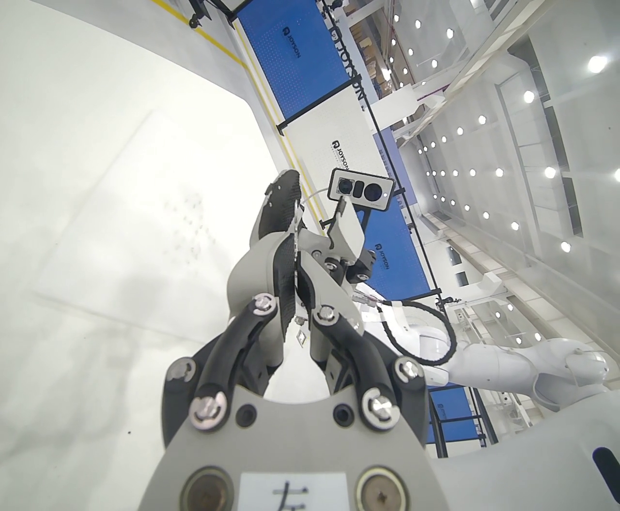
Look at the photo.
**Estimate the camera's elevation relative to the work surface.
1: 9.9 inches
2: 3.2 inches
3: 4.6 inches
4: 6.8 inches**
1

